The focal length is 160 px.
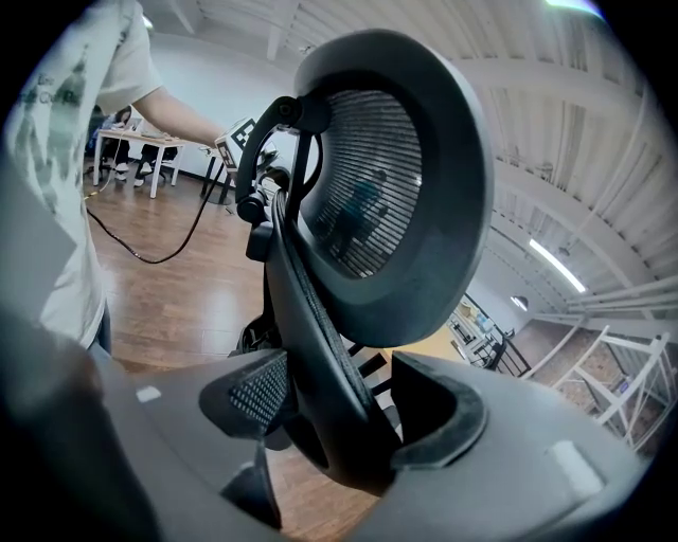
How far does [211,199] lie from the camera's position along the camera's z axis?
6.815ft

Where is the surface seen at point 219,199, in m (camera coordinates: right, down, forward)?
(-2.059, -1.211, 2.213)

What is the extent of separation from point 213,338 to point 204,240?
45.59 inches

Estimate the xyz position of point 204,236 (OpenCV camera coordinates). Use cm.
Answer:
(-154.8, -38.7, 148.4)

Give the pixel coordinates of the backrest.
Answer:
(392, 191)

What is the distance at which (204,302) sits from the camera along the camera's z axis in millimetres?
1008

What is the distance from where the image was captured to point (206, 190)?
211.8 cm

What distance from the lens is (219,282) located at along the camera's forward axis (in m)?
1.231

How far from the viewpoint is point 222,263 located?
4.602 ft

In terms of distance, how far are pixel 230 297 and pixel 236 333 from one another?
0.340 meters

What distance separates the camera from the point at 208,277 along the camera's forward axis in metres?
1.173

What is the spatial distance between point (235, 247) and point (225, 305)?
34.08 inches

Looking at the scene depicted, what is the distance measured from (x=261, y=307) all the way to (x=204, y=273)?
23.77 inches

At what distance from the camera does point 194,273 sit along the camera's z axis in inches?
43.39

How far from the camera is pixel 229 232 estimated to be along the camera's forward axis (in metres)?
1.818
